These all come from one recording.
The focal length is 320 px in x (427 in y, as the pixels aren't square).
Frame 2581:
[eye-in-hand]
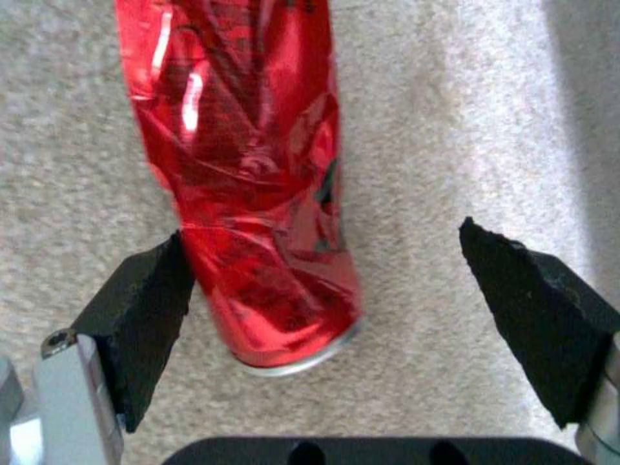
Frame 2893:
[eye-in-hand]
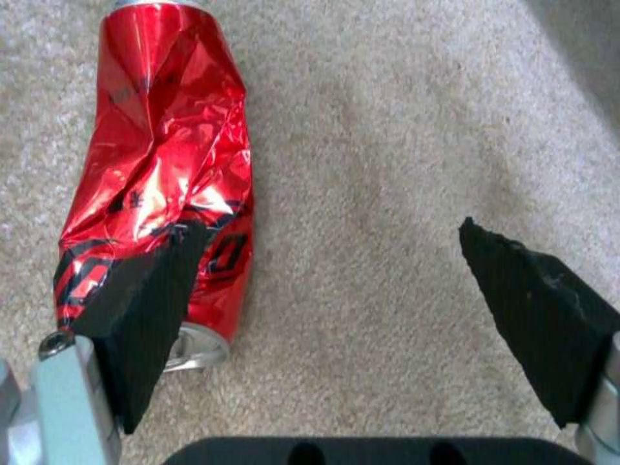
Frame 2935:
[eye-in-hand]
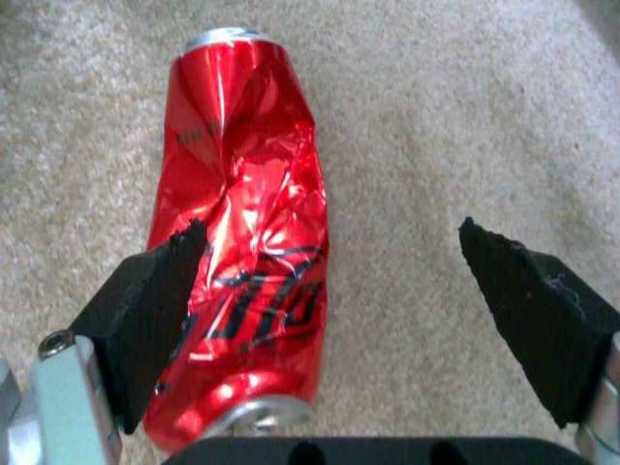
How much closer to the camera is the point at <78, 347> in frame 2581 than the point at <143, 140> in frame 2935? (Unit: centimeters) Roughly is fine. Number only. 10
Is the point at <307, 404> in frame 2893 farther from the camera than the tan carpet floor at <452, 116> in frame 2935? Nope.
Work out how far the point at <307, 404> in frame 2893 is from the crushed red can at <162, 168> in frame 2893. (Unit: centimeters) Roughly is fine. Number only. 11
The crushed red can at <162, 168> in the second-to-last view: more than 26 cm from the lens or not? Nope.
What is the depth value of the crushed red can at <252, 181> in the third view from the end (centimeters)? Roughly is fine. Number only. 10
